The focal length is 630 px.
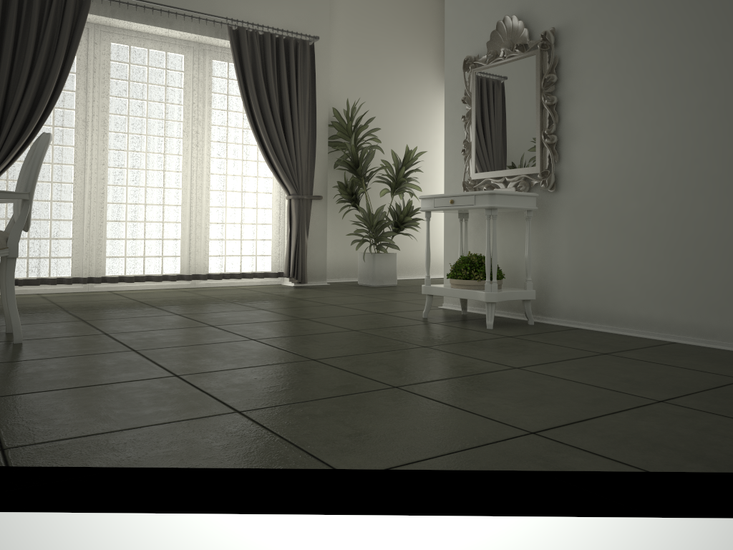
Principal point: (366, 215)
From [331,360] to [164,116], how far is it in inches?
157

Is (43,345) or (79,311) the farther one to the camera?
(79,311)

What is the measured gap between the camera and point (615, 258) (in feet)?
11.7

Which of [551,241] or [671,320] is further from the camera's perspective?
[551,241]

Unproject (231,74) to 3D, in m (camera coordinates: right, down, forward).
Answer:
(-1.36, -1.42, 6.36)

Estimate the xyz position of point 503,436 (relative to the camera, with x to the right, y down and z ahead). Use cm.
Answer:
(36, 59, 168)

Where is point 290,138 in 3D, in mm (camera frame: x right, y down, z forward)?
(-778, -782, 6449)

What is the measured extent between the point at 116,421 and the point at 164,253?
171 inches

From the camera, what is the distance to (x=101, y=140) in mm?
5607

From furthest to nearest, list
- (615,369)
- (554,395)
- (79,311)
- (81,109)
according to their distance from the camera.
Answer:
(81,109) > (79,311) > (615,369) > (554,395)

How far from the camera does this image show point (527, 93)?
13.3 feet

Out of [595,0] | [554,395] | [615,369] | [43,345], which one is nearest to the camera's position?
[554,395]

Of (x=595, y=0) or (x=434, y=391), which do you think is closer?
(x=434, y=391)

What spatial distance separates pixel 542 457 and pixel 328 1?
6.36 m

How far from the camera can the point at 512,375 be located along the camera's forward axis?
95.4 inches

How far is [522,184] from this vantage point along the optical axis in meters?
4.06

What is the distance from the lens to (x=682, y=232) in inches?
128

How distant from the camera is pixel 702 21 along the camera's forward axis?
10.5 feet

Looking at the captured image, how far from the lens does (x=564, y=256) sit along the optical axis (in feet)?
12.7

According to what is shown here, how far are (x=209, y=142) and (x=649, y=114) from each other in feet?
13.5

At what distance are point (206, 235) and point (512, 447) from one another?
194 inches

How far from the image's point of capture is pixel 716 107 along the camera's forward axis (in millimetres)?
3130

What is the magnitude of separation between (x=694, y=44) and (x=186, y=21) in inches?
182
